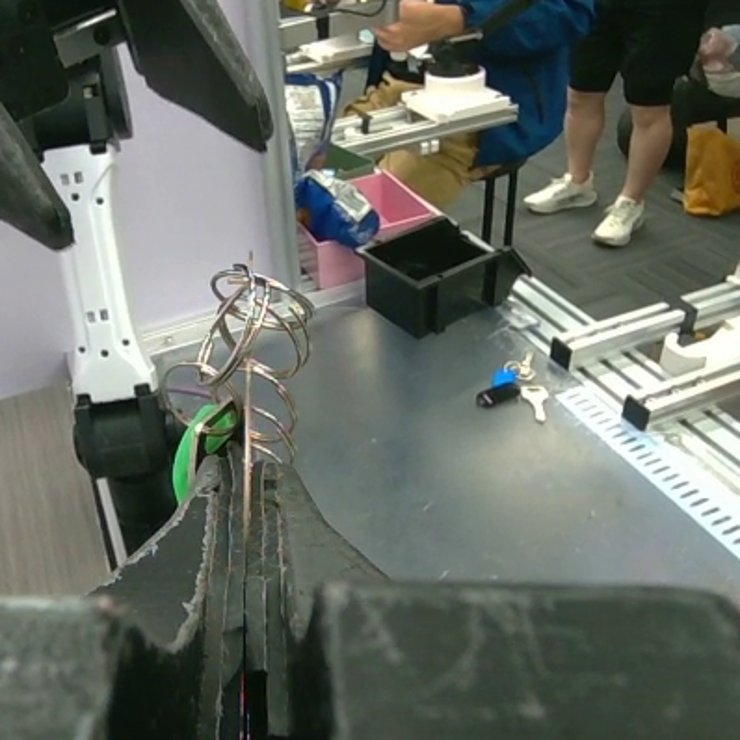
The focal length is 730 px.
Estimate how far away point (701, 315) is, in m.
0.805
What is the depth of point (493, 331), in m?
0.851
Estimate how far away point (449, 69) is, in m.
1.374
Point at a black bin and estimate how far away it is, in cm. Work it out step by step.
Position in the image: (426, 294)
Opposite edges: (367, 302), (510, 249)
Span in pixels = sqrt((510 - 367)**2 + (302 - 249)**2) = 153 px
Physical span ~ 17.7 cm
Depth = focal length * physical span / span in pixels = 730 * 17.7 / 153 = 84.5 cm
